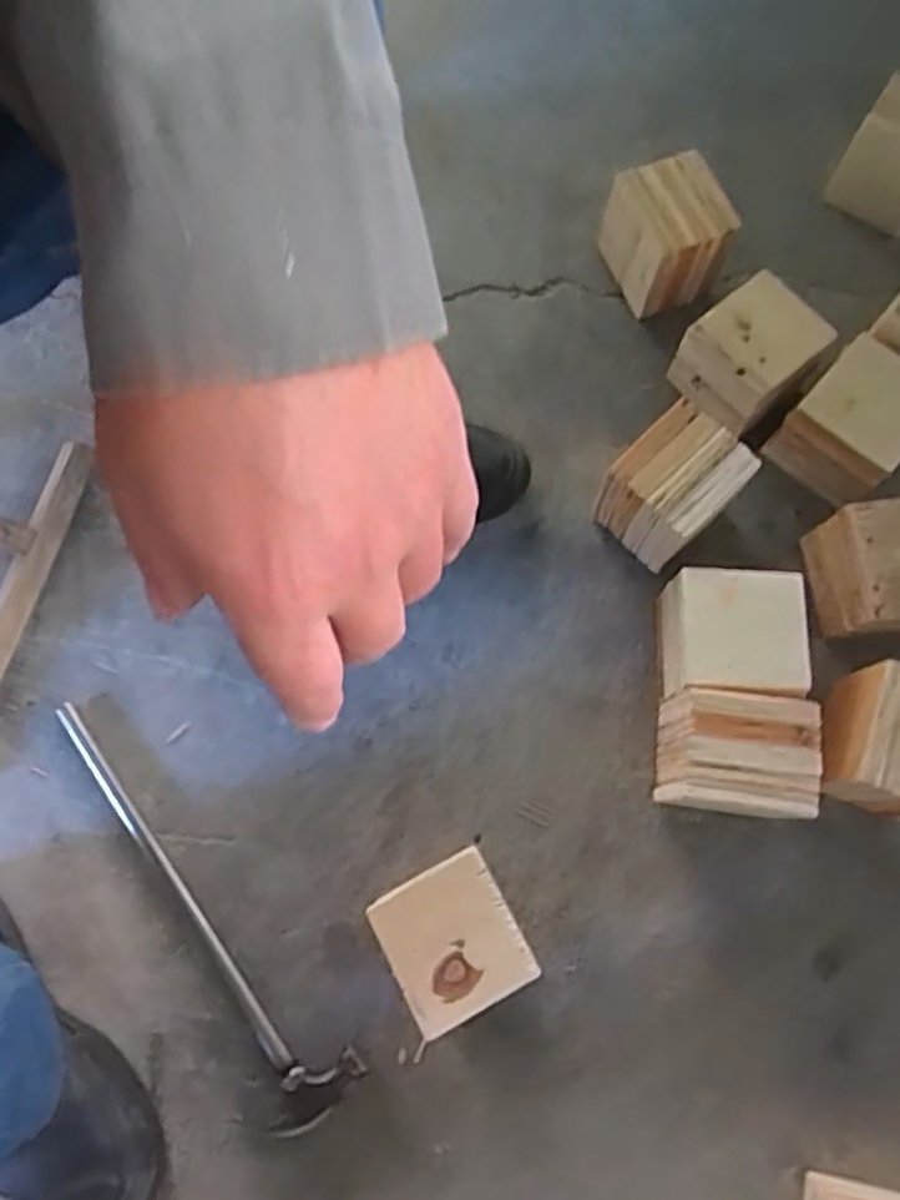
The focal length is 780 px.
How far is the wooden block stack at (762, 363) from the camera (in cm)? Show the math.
Endpoints: (694, 404), (800, 297)
Real size ≈ 13.6 cm
Apparent size = sqrt((800 - 694)^2 + (404 - 297)^2) = 151 px
Depth = focal length * real size / apparent size = 780 * 13.6 / 151 = 70.3 cm
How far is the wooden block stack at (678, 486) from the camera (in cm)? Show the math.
Endpoints: (723, 425), (618, 541)
Real size ≈ 13.2 cm
Apparent size = sqrt((723 - 618)^2 + (541 - 425)^2) = 156 px
Depth = focal length * real size / apparent size = 780 * 13.2 / 156 = 66.0 cm
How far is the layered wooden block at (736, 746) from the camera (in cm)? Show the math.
Endpoints: (655, 753), (822, 754)
Real size ≈ 12.8 cm
Apparent size = sqrt((822 - 655)^2 + (754 - 753)^2) = 167 px
Depth = focal length * real size / apparent size = 780 * 12.8 / 167 = 59.8 cm
